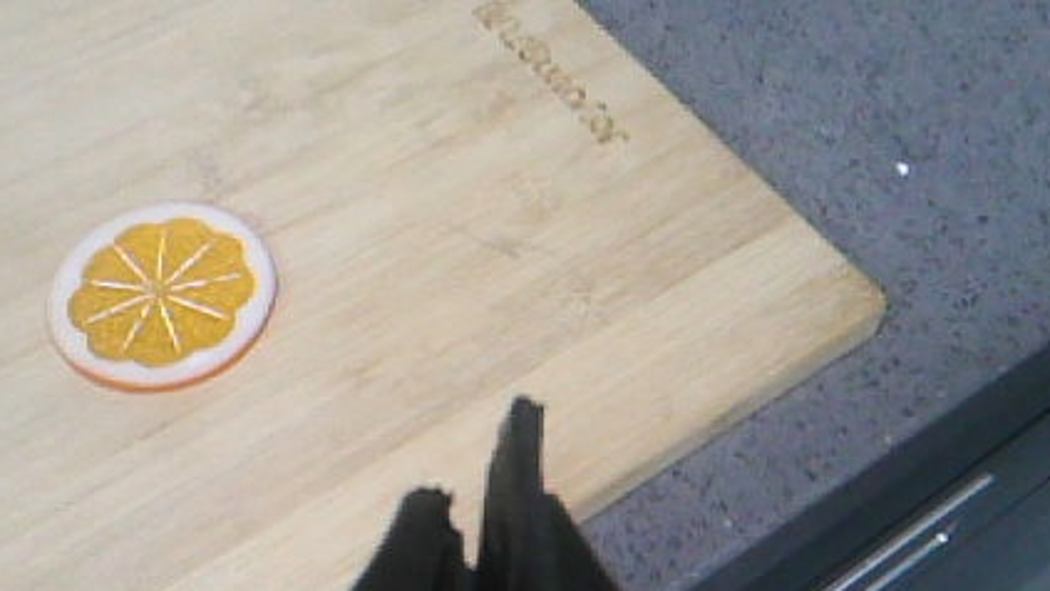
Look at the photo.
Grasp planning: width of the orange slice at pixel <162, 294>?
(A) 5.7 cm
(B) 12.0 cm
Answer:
(A) 5.7 cm
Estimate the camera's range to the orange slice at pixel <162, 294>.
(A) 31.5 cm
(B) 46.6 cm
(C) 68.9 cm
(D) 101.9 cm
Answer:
(A) 31.5 cm
